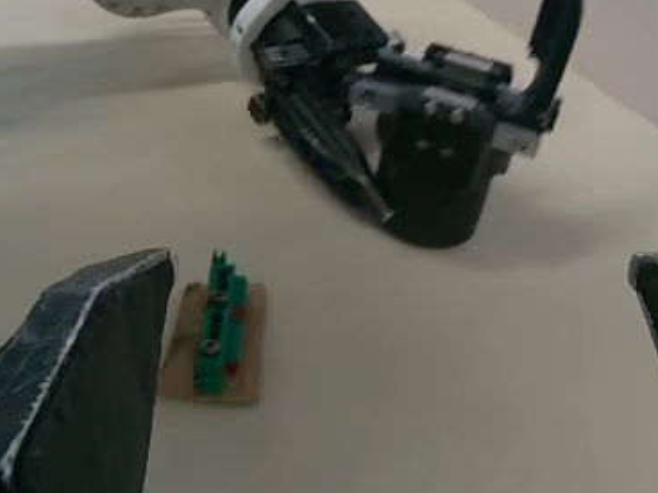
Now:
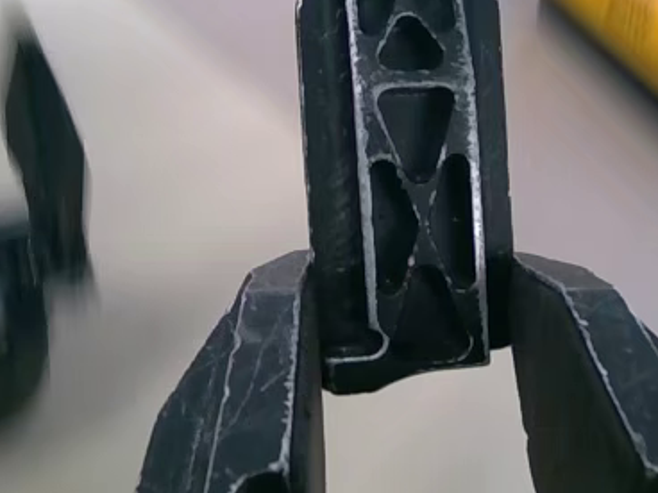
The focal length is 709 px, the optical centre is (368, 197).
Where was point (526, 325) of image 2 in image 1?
on the gripper
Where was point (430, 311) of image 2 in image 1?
moved
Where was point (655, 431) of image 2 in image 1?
on the gripper
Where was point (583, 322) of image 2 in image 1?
on the gripper
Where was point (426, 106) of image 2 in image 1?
moved
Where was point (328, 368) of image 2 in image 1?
on the gripper
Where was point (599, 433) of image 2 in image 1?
on the gripper
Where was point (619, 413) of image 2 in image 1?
on the gripper
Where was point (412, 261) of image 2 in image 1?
moved
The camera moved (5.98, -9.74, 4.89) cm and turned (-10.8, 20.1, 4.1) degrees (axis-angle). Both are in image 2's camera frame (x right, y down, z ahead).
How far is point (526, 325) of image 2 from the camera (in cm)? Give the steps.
Match in image 1: it moves with the camera, so can't triangulate
Depth by eye ≈ 8.6 cm
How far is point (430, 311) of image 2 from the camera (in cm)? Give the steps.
Match in image 1: it moved, so can't triangulate
Depth by eye ≈ 9.0 cm
